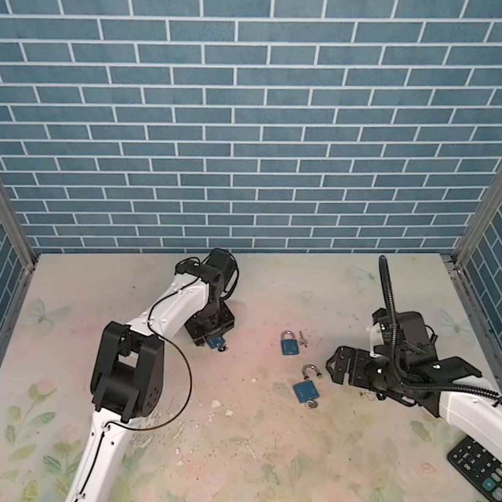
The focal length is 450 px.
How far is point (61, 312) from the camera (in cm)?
112.0
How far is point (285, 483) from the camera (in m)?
0.86
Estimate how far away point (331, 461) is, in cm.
88.9
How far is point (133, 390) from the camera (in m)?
0.66
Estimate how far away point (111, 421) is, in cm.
66.4
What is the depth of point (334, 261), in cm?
124.1
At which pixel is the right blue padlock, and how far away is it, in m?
(306, 391), 0.973 m
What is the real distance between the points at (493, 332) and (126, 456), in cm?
93.2
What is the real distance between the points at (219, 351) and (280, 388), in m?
0.16
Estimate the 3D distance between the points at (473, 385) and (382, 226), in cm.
68.6
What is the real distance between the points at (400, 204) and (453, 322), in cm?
32.0
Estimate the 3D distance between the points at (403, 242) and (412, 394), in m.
0.71
